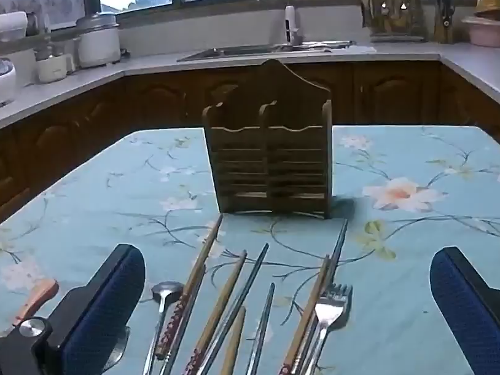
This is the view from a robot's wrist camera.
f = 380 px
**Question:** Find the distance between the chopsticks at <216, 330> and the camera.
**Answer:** 11.4 inches

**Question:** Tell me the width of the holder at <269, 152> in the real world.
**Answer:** 5.8 inches

